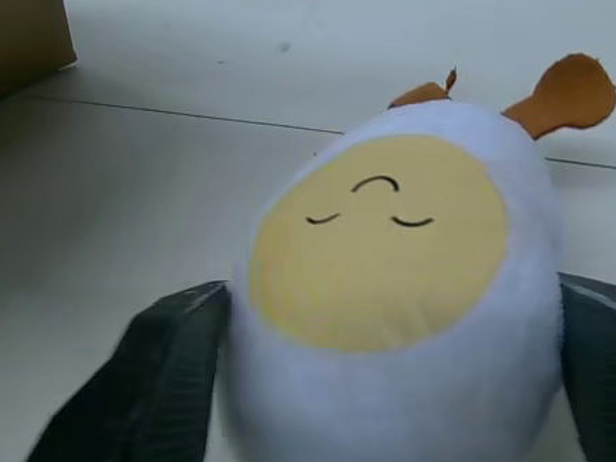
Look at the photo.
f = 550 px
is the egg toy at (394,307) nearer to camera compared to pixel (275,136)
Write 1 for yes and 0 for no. 1
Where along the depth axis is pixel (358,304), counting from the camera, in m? Close to 0.081 meters.
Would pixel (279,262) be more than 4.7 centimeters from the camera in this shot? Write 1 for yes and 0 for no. 1
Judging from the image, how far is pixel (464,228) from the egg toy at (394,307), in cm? Best guess: 1.9 centimeters.
